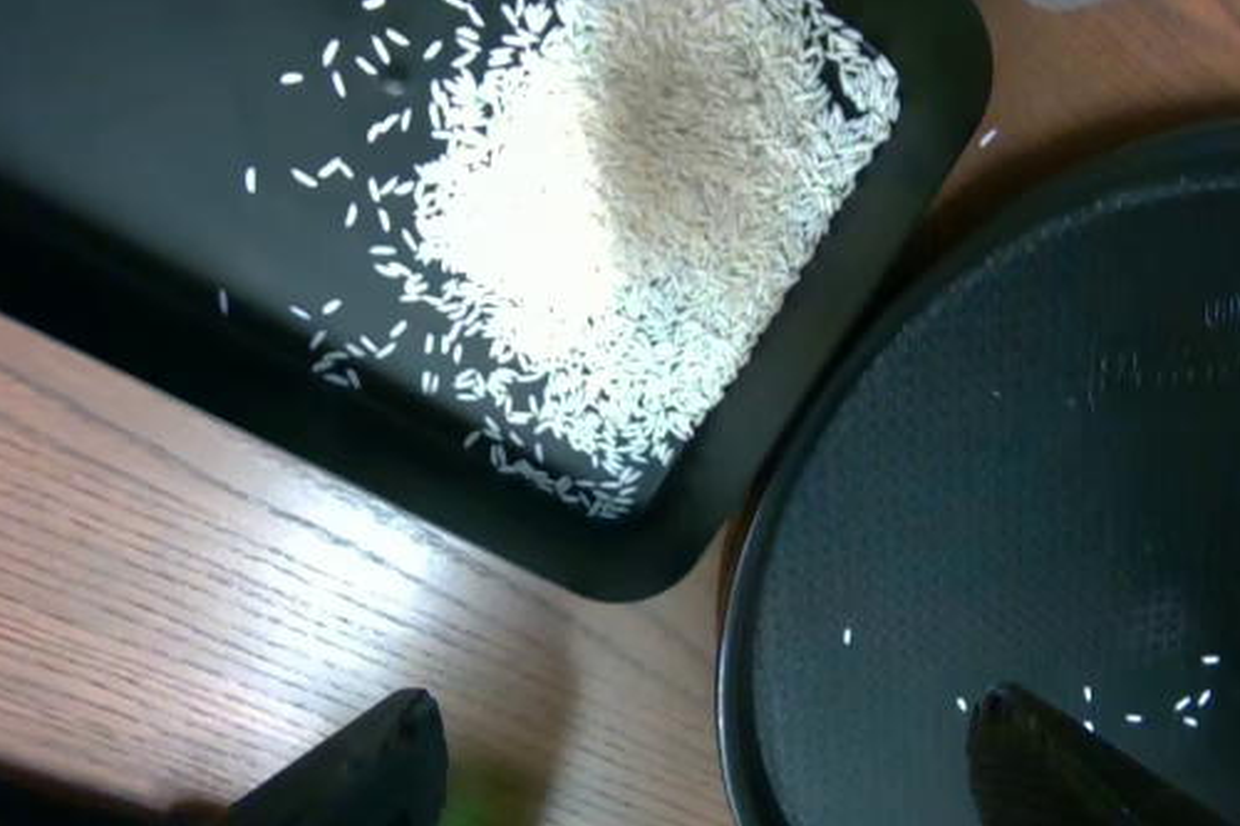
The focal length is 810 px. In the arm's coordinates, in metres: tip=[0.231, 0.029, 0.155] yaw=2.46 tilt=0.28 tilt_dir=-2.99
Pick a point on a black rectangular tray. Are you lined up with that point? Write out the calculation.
Black rectangular tray: pixel (100, 105)
Spot straight below the gripper: (608, 421)
Offset right in the picture ≈ -0.129 m
Offset up in the picture ≈ 0.090 m
Picture right, in the arm's axes = (cos(yaw), sin(yaw)) = (cos(2.46), sin(2.46)) = (-0.777, 0.630)
Picture up, in the arm's axes = (-sin(yaw), cos(yaw)) = (-0.630, -0.777)
Move = offset right × picture right + offset up × picture up = -0.129 × (-0.777, 0.630) + 0.090 × (-0.630, -0.777) = (0.044, -0.151) m
Target = tip + move = (0.231, 0.029) + (0.044, -0.151) = (0.275, -0.122) m
Distance to move = √(0.044² + (-0.151)²) = 0.157 m
Lined up (within 0.02 m)? 0.157 ≥ 0.02, so no
